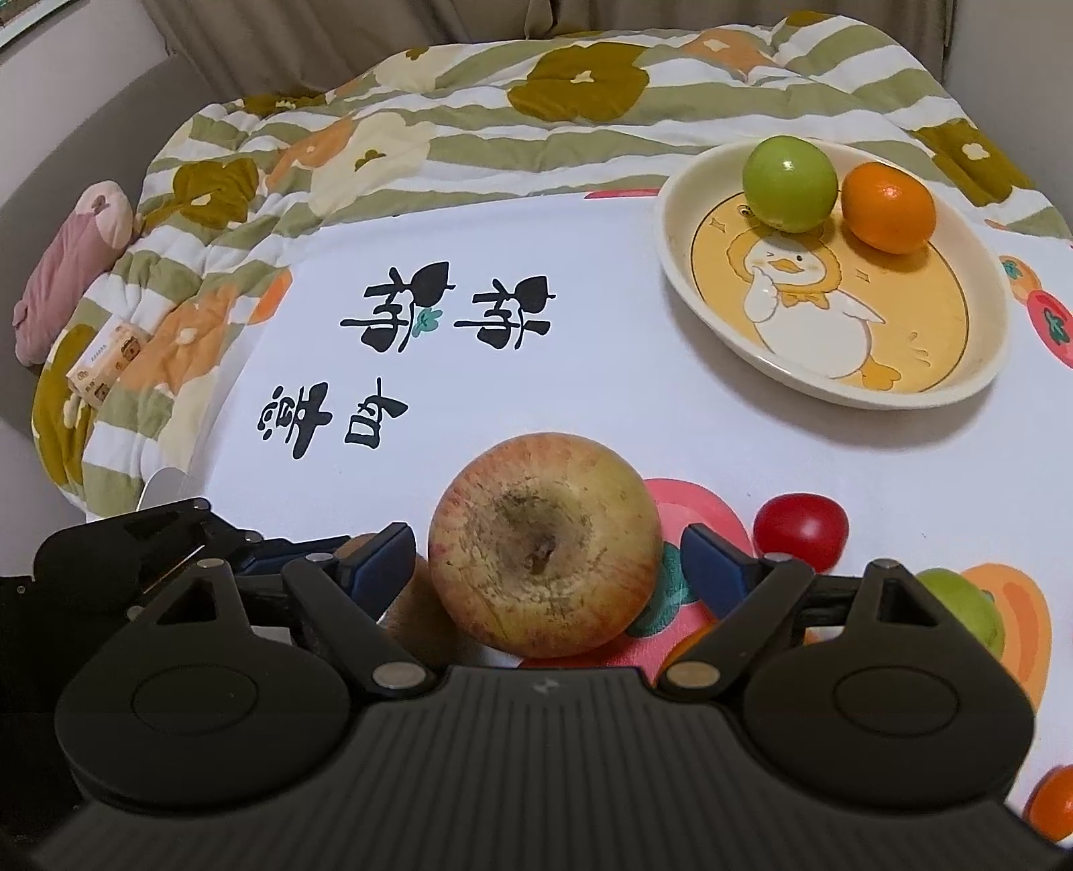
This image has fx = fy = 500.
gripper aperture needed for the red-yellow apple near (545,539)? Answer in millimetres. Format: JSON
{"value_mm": 69}
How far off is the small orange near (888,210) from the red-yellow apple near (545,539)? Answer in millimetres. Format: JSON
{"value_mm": 237}
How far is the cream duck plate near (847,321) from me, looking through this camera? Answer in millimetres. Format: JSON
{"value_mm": 210}
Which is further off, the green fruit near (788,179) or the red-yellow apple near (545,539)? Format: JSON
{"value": "green fruit"}
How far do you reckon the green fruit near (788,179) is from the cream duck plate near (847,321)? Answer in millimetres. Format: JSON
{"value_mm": 79}
